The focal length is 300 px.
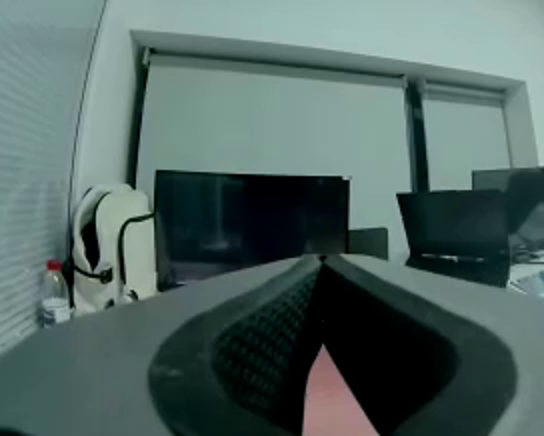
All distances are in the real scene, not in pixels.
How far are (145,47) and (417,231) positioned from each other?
1.345 m

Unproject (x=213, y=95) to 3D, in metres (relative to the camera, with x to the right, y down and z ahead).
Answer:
(-0.271, -0.521, 1.244)

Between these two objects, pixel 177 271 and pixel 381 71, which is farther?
pixel 381 71

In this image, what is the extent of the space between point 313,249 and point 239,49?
2.908ft

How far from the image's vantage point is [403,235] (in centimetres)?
145.3

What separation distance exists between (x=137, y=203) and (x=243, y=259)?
0.359 meters

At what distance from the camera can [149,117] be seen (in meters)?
1.215

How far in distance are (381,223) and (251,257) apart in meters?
0.729

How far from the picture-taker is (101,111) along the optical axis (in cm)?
91.5

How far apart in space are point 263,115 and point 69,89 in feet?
2.593

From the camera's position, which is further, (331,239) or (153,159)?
(153,159)

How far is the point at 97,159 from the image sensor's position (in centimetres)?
94.5

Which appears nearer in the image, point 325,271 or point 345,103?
point 325,271

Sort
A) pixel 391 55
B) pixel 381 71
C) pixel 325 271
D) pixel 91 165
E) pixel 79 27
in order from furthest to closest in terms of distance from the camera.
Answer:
1. pixel 381 71
2. pixel 391 55
3. pixel 91 165
4. pixel 79 27
5. pixel 325 271

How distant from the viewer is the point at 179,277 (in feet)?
3.213

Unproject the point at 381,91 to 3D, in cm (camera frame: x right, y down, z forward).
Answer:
(55.4, -62.3, 136.6)

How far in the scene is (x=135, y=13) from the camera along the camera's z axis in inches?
39.70

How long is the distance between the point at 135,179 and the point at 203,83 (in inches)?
20.79

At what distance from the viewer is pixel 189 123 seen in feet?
4.080

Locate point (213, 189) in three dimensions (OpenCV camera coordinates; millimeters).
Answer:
(-182, -85, 946)

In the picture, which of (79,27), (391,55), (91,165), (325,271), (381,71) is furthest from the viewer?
(381,71)

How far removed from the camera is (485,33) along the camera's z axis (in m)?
1.300

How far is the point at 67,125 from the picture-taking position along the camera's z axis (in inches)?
29.11
